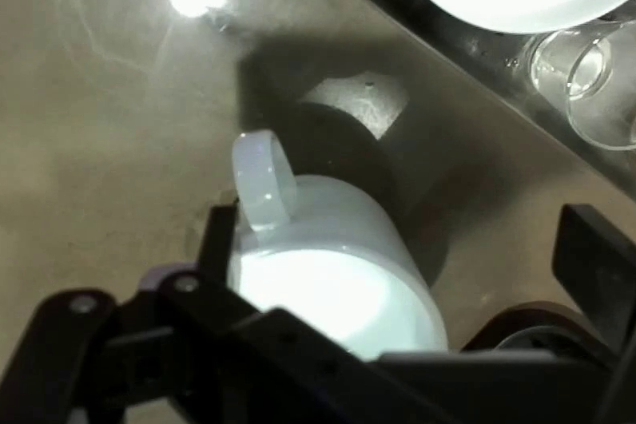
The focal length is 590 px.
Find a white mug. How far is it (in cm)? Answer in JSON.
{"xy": [322, 261], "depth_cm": 17.5}
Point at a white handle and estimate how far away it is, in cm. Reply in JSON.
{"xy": [265, 180], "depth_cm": 17.9}
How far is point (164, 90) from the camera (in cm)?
22.8
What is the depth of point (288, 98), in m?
0.228
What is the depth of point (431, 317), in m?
0.183
